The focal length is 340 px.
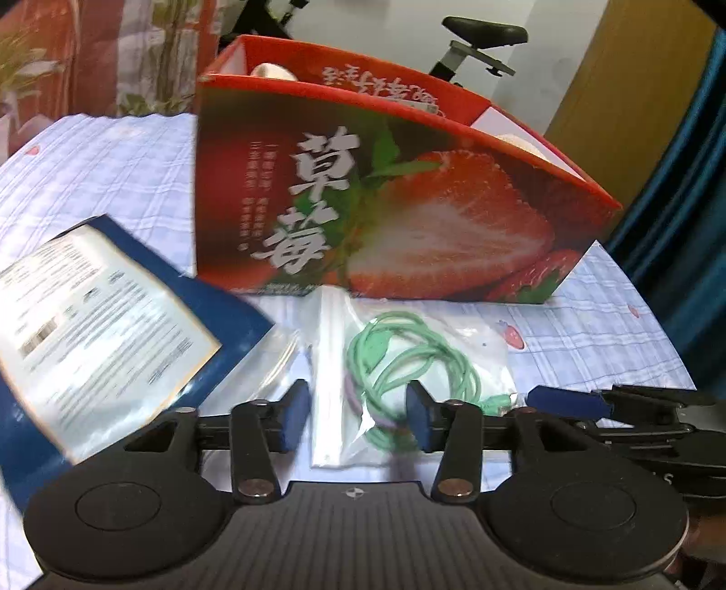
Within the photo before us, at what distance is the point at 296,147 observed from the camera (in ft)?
0.447

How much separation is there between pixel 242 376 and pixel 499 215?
0.174 meters

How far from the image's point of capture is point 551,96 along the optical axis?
2.144 feet

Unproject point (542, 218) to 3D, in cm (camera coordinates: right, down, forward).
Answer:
(12.7, -6.1, 20.2)

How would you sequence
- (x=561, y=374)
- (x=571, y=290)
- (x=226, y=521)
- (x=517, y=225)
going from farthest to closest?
1. (x=571, y=290)
2. (x=561, y=374)
3. (x=517, y=225)
4. (x=226, y=521)

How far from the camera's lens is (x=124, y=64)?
15.60 inches

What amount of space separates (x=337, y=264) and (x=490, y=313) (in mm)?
139

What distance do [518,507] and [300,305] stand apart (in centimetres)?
17.7

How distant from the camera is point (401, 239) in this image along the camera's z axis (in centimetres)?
19.3

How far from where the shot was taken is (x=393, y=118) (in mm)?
134

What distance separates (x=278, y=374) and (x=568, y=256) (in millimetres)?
246

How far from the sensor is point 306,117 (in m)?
0.126

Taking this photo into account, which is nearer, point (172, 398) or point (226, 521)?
point (226, 521)

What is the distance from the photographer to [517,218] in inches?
7.80

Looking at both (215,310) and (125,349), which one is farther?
(215,310)

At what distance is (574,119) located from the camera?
54.8cm

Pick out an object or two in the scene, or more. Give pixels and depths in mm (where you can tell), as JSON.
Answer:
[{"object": "exercise bike", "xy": [485, 31], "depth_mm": 629}, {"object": "checked sheet", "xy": [589, 335], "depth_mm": 287}, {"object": "coiled green cable", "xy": [409, 368]}, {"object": "strawberry box", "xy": [385, 204], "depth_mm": 172}]

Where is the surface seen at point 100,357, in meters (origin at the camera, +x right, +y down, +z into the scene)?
(-0.109, 0.021, 0.114)
